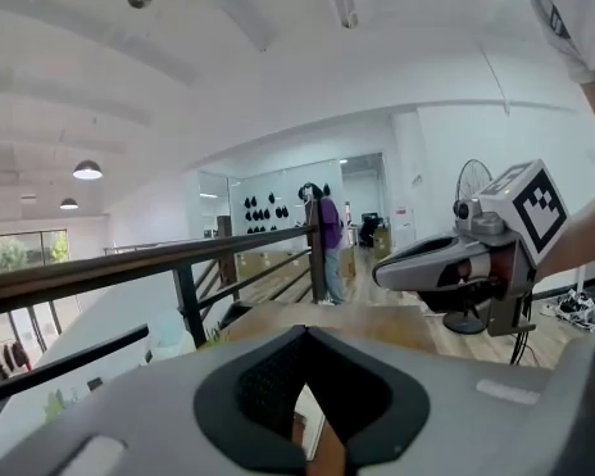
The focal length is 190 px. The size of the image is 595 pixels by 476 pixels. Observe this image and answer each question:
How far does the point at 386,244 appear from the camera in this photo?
168.17 inches

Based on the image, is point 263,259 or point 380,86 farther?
point 263,259

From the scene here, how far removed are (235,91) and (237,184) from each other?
95.57 inches

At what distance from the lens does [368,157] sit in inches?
145.61

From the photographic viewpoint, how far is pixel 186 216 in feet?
9.985

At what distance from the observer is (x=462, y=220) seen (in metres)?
0.169

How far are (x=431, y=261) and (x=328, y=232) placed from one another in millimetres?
1912

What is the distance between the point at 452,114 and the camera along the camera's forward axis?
136.4 centimetres

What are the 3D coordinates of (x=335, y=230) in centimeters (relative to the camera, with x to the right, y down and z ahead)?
(40.4, -8.2, 203.3)

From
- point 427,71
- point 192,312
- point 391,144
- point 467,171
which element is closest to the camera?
point 192,312

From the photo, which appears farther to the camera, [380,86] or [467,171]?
[380,86]

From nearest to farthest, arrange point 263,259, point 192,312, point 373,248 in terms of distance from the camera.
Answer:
point 192,312
point 263,259
point 373,248

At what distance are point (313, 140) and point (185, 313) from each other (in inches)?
145.96

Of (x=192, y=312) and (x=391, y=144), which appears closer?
(x=192, y=312)

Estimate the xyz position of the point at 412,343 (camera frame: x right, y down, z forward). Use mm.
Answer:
(279, 259, 397)

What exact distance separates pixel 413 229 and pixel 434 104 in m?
1.660

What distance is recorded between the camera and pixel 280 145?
11.983 feet

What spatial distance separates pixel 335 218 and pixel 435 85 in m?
1.771

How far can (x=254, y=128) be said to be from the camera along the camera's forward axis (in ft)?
7.095

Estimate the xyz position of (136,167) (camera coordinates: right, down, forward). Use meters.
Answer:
(-3.465, -1.498, 3.325)

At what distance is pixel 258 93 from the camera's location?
2.087 metres

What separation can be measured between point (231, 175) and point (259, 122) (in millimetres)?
2356

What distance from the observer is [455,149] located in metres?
1.399
